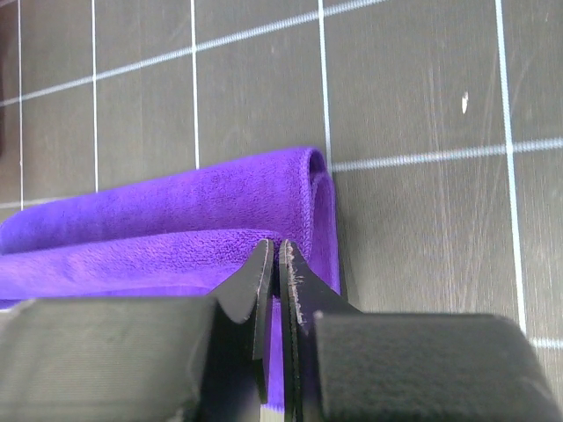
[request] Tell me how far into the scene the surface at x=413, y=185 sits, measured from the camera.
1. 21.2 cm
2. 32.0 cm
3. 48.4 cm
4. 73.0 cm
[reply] 1. 21.2 cm
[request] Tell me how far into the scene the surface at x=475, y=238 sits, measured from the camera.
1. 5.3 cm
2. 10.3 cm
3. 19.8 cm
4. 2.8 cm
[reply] 3. 19.8 cm
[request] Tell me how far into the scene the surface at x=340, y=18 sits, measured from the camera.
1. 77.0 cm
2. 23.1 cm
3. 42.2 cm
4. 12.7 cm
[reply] 2. 23.1 cm
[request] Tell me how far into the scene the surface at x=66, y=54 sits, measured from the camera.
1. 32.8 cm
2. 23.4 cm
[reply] 1. 32.8 cm
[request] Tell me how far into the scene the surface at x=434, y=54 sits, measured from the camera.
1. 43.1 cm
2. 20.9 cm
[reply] 2. 20.9 cm
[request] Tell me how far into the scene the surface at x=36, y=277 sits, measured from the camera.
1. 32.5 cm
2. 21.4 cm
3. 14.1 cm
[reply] 2. 21.4 cm
